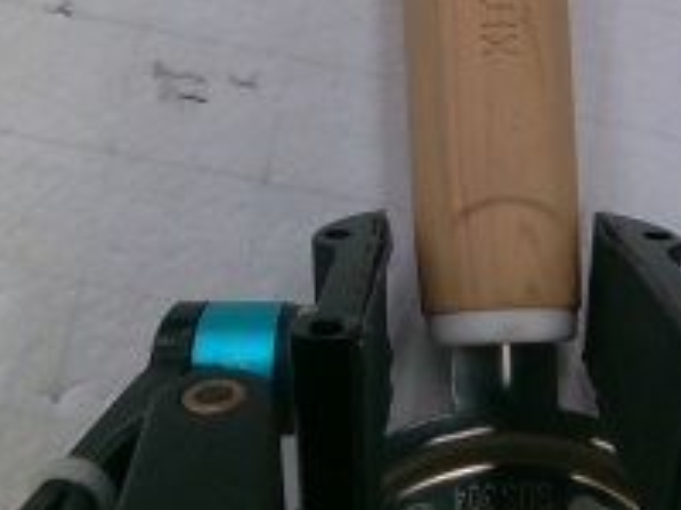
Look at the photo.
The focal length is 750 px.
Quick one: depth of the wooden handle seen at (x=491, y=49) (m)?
about 0.092 m
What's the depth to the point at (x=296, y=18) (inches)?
about 4.5 in
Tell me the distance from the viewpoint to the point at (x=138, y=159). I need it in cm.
about 11.3 cm
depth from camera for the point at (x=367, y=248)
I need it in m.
about 0.081 m
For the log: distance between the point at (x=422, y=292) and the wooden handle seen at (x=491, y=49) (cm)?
about 3.2 cm
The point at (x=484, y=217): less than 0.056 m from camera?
no
